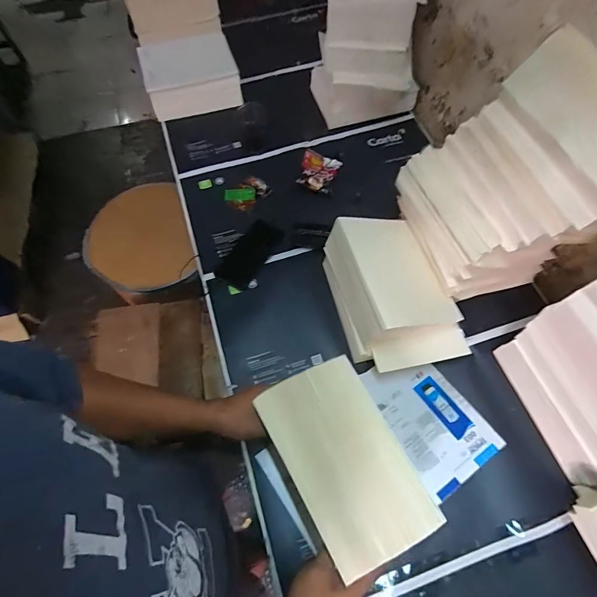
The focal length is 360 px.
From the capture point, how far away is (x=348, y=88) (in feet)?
2.62

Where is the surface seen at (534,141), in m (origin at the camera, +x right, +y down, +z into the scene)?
(0.304, -0.203, 0.464)

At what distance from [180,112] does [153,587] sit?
100.1 cm

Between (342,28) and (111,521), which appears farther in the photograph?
(342,28)

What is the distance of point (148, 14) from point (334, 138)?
0.66 m

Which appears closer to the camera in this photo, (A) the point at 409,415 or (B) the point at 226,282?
(A) the point at 409,415

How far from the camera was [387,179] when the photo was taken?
783 millimetres

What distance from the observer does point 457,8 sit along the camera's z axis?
27.38 inches

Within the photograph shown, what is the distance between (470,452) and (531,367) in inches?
6.33

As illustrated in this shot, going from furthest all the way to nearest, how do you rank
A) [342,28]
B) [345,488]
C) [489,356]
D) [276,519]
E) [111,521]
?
[342,28] > [489,356] > [276,519] > [345,488] > [111,521]

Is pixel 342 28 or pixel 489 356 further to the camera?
pixel 342 28

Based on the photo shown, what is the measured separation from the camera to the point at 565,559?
0.50 m

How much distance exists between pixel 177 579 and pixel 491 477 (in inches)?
18.41

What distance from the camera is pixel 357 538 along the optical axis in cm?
38.2

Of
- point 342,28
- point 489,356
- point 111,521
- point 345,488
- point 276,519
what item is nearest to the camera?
point 111,521

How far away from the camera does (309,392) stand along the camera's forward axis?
0.46m

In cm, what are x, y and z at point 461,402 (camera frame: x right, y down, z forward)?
(26.9, 17.1, 59.1)

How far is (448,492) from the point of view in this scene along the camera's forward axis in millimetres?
539

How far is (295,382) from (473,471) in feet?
1.07

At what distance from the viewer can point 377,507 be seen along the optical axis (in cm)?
40.0

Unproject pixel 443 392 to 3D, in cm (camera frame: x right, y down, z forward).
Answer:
(24.1, 15.7, 59.9)

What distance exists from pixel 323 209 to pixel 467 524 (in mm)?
606

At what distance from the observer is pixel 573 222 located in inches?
17.09
